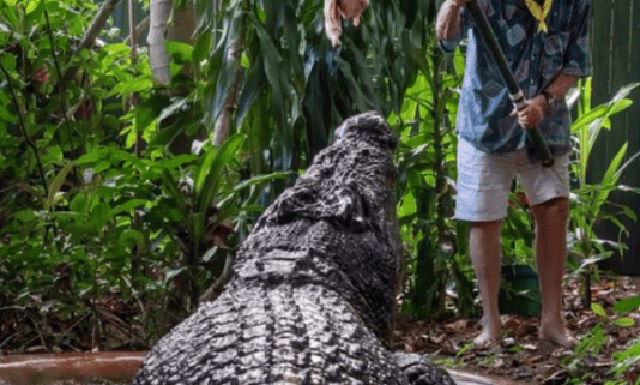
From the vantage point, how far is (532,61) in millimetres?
4723

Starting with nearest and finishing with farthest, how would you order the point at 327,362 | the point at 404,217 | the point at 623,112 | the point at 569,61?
1. the point at 327,362
2. the point at 569,61
3. the point at 404,217
4. the point at 623,112

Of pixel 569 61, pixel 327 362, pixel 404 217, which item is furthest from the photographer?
pixel 404 217

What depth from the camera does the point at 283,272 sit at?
2890 millimetres

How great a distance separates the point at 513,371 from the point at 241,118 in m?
1.58

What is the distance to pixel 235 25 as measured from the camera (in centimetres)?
466

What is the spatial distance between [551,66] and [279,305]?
8.45 ft

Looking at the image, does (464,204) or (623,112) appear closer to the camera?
(464,204)

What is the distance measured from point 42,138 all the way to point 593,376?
10.9ft

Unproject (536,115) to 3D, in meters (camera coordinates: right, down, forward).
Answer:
(0.92, -0.33, 4.51)

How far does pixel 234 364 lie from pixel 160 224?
2.67m

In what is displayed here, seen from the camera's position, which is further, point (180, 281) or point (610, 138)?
point (610, 138)

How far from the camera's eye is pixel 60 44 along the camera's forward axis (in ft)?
18.3

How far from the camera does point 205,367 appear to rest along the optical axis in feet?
7.29

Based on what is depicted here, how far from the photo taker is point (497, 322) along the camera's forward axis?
4.72 metres

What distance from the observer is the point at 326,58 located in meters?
4.75

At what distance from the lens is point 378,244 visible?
3.22 m

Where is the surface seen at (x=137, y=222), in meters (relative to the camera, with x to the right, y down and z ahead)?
(-0.84, 0.14, 4.91)

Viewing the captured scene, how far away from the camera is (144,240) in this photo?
4.80 meters

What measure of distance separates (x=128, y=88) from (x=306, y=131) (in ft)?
3.45

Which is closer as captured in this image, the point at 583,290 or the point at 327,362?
the point at 327,362

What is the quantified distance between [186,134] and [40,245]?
93 centimetres

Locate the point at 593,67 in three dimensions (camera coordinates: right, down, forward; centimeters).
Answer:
(213, -97, 826)
